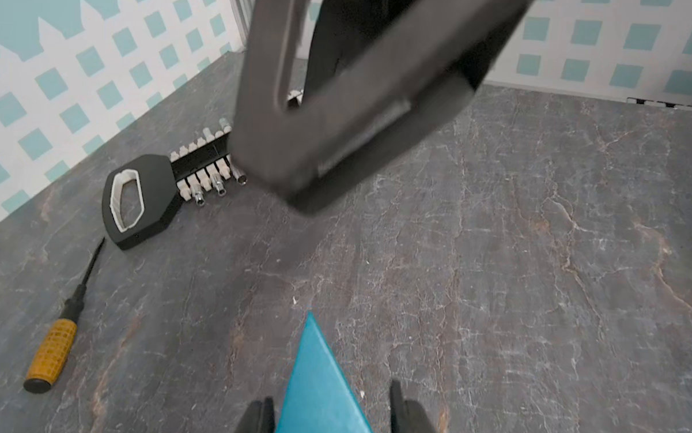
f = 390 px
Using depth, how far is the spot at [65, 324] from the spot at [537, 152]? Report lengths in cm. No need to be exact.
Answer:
48 cm.
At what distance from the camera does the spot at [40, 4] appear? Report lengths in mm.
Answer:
465 mm.
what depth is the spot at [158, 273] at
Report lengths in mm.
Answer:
373 mm.
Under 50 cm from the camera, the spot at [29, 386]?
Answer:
Yes.
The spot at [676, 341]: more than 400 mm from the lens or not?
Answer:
No.
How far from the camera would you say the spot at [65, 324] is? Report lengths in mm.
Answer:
324 mm.
